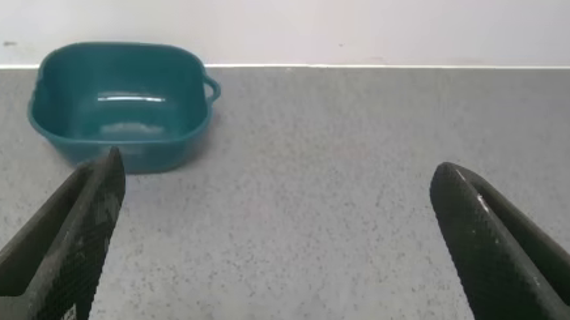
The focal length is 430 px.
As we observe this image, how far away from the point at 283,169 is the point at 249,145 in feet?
0.205

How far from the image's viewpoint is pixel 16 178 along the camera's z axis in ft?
1.565

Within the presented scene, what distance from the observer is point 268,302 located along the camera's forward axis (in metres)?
0.429

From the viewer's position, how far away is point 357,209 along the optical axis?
55.2 cm

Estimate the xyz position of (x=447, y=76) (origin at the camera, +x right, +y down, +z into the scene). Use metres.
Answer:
(0.310, -0.159, 0.863)

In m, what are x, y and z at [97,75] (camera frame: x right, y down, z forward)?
(-0.266, -0.120, 0.585)

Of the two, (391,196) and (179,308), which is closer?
(179,308)

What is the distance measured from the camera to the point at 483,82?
2.853 feet

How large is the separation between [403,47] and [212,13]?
1.196ft

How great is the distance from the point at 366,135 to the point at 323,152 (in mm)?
89

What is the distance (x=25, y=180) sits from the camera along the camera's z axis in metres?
0.478

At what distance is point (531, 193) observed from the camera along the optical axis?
643 millimetres

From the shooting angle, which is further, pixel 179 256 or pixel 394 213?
pixel 394 213

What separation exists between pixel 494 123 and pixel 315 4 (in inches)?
14.40

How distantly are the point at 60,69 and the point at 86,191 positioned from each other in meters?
0.529

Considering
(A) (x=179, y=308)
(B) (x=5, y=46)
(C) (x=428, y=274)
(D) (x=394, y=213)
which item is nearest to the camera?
(A) (x=179, y=308)

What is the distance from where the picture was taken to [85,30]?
633 millimetres

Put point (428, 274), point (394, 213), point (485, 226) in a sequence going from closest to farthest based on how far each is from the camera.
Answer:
point (485, 226), point (428, 274), point (394, 213)

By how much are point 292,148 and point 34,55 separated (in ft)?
1.392

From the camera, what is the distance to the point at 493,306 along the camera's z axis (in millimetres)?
95

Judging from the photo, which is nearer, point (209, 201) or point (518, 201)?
point (209, 201)

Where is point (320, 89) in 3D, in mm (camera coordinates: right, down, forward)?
(59, -119, 745)

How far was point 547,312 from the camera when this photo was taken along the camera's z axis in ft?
0.259
